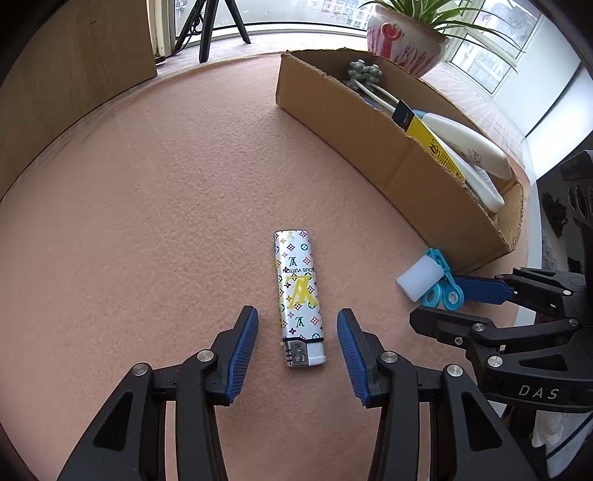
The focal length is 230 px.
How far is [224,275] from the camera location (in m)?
0.134

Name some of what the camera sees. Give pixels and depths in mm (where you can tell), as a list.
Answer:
- pink felt table (167,192): 149 mm
- patterned lighter (299,296): 126 mm
- white plastic cap (419,279): 141 mm
- light blue clothespin (443,287): 149 mm
- potted plant (408,37)
- cardboard box (371,148): 158 mm

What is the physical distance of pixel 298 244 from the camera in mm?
139

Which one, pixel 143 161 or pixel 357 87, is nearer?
pixel 143 161

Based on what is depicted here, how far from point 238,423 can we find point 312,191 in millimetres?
167

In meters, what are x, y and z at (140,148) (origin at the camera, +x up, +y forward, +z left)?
(0.098, 0.162, 0.149)

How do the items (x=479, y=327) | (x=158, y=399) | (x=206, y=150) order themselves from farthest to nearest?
(x=206, y=150), (x=479, y=327), (x=158, y=399)

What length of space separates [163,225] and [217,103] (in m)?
0.158

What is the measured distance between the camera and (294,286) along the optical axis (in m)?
0.128

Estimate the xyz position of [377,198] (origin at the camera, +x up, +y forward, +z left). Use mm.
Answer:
(45, 180, -67)

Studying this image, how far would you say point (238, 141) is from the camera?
0.180m

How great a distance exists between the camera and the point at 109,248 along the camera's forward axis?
12.5 cm

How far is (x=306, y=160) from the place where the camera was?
183 millimetres

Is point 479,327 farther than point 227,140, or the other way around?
point 227,140

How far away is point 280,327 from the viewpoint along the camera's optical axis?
0.420ft

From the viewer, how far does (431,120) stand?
7.26 inches

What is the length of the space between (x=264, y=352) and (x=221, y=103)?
24.5 cm
